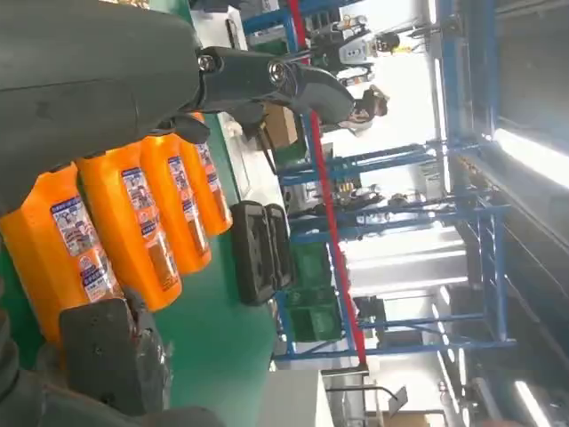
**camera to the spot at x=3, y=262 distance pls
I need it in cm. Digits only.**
31.9

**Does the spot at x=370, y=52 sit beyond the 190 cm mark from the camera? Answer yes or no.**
Yes.

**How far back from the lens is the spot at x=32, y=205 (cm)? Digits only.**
30.2

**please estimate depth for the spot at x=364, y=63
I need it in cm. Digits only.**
315.3

